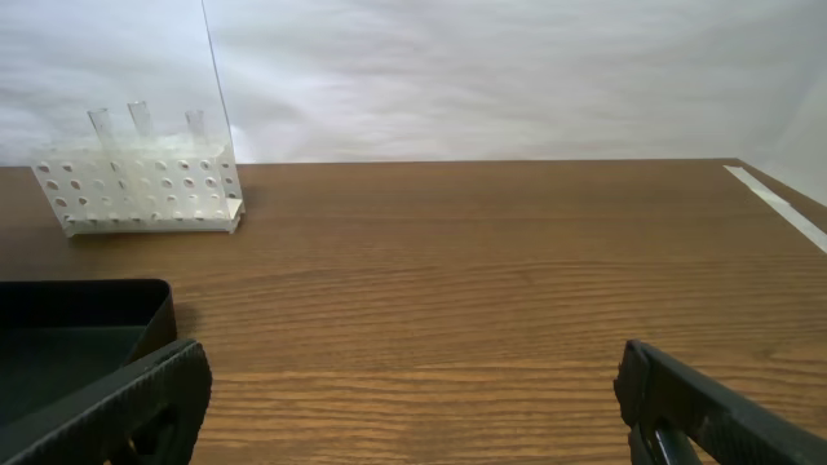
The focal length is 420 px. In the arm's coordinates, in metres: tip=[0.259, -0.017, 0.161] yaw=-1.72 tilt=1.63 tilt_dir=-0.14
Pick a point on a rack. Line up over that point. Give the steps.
Rack: at (140, 193)
Going straight down, the gripper lands: below the image
Offset right in the image ≈ -0.299 m
Offset up in the image ≈ 0.300 m
Image right, in the arm's axes = (cos(yaw), sin(yaw)) = (cos(-1.72), sin(-1.72)) = (-0.149, -0.989)
Image up, in the arm's axes = (-sin(yaw), cos(yaw)) = (0.989, -0.149)
Move = offset right · image right + offset up · image up = -0.299 · (-0.149, -0.989) + 0.300 · (0.989, -0.149) = (0.341, 0.251) m
New position = tip + move = (0.259, -0.017) + (0.341, 0.251) = (0.600, 0.234) m
Length of the move = √(0.341² + 0.251²) = 0.423 m
Lined up before moving (within 0.02 m)? 0.423 ≥ 0.02, so no
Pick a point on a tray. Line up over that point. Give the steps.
Tray: at (78, 328)
Going straight down, the gripper lands: below the image
Offset right in the image ≈ -0.272 m
Offset up in the image ≈ 0.156 m
Image right, in the arm's axes = (cos(yaw), sin(yaw)) = (cos(-1.72), sin(-1.72)) = (-0.149, -0.989)
Image up, in the arm's axes = (-sin(yaw), cos(yaw)) = (0.989, -0.149)
Move = offset right · image right + offset up · image up = -0.272 · (-0.149, -0.989) + 0.156 · (0.989, -0.149) = (0.195, 0.246) m
New position = tip + move = (0.259, -0.017) + (0.195, 0.246) = (0.454, 0.229) m
Length of the move = √(0.195² + 0.246²) = 0.314 m
Lined up before moving (within 0.02 m)? 0.314 ≥ 0.02, so no
